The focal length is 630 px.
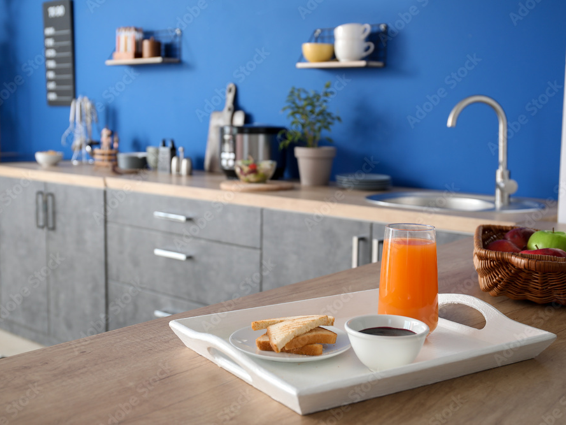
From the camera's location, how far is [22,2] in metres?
4.38

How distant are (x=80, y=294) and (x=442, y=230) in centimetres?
199

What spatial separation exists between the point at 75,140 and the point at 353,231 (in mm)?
2417

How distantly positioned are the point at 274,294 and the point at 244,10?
2.40m

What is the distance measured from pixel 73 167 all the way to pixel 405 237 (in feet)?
9.82

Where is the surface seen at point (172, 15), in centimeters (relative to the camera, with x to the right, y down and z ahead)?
(-63, -111, 354)

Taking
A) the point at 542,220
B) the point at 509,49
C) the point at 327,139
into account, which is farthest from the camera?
the point at 327,139

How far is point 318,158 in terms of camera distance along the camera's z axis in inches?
110

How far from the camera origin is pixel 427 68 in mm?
2670

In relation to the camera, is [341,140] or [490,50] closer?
[490,50]

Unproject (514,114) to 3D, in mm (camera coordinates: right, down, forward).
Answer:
(907, -385, 2485)

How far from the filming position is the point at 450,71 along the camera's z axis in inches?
103

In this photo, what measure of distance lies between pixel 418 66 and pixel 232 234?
1.06 m

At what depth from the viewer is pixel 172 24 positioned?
11.6 feet

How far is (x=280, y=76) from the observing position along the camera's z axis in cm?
313

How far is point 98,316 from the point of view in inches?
124

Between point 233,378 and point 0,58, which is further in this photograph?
point 0,58

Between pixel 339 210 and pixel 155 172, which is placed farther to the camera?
pixel 155 172

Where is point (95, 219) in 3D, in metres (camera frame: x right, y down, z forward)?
(-0.93, 0.03, 3.10)

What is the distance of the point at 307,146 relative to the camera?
10.1 ft

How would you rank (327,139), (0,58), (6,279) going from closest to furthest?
(327,139) < (6,279) < (0,58)

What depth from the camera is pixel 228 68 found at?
3323 millimetres

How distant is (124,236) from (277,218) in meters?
0.92
